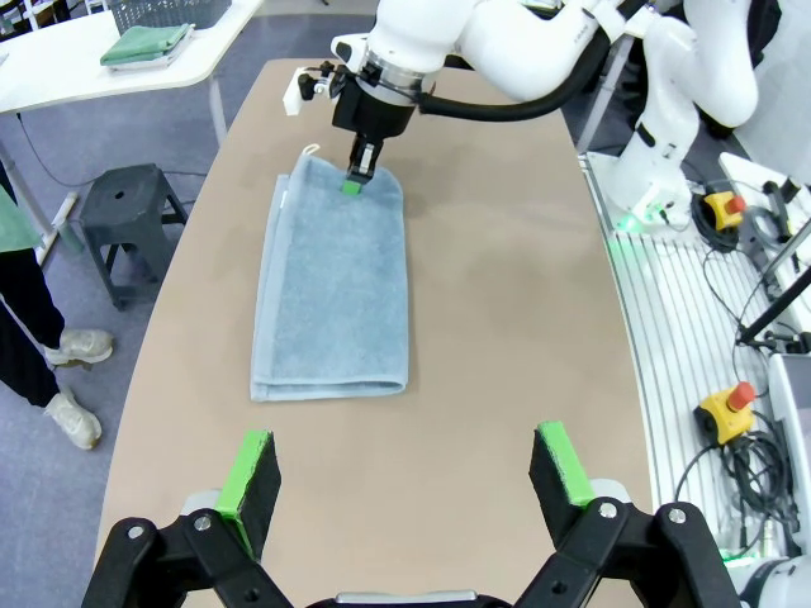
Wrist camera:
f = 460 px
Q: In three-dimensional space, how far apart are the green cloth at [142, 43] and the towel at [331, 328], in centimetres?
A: Best guess: 85.6 cm.
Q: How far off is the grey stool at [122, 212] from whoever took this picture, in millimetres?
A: It's 1194 mm away.
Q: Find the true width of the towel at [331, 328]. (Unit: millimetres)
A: It measures about 178 mm.
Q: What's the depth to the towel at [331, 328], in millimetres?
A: 514 mm.
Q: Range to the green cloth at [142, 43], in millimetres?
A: Maybe 794 mm.
